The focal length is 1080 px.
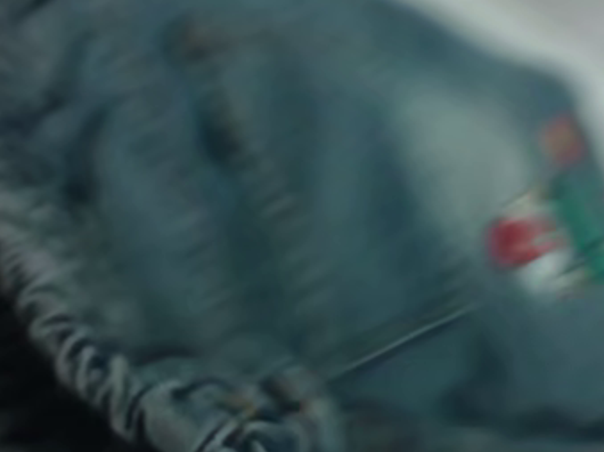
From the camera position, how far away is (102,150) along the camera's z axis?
11.05 inches

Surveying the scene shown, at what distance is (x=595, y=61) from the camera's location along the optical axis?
741 millimetres

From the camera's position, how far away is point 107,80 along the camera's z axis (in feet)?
0.969

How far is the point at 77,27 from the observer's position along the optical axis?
295mm
